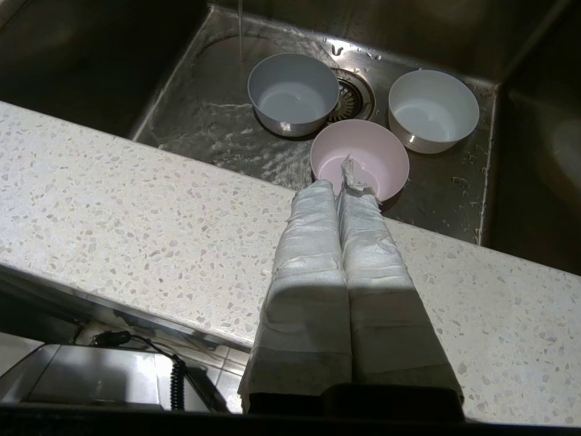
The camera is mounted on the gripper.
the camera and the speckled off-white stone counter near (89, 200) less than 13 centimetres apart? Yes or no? no
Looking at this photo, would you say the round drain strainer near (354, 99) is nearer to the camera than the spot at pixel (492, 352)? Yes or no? no
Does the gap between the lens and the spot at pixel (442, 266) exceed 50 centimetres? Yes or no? no
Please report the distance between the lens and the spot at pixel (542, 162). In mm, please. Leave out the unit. 424
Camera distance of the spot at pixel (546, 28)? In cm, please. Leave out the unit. 49.2
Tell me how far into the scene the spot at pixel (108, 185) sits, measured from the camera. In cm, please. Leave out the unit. 24.0
